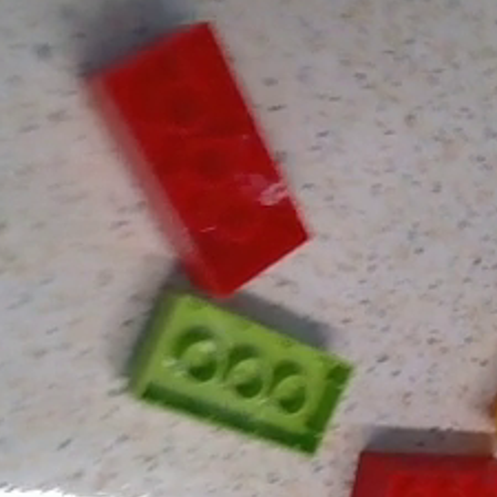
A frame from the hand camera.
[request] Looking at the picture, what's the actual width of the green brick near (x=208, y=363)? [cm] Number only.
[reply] 3.1
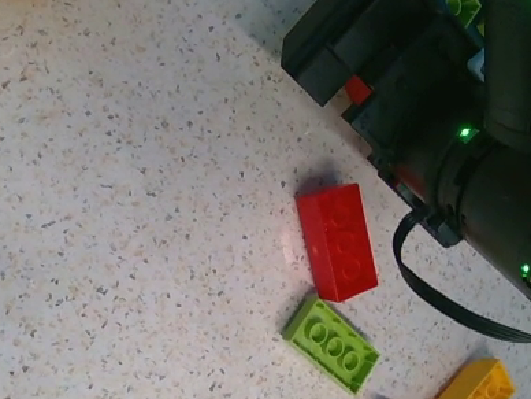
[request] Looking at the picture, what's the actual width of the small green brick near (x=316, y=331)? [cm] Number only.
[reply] 3.2
